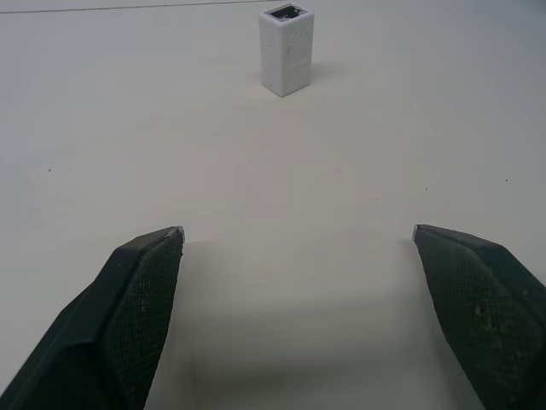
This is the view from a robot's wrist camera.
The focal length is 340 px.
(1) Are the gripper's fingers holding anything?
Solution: No, they're empty.
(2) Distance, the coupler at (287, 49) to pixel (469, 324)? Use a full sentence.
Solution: The vector from the coupler at (287, 49) to pixel (469, 324) has a length of 148 mm.
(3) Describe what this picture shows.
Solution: Two dark gripper fingers are open above a pale, smooth surface, with a small white hollow block standing upright farther away.
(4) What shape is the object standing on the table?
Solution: It is an upright rectangular block with an opening in its top.
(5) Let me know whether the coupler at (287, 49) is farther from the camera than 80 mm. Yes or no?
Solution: yes
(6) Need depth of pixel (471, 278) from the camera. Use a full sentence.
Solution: In camera coordinates, pixel (471, 278) has a depth of 73 mm.
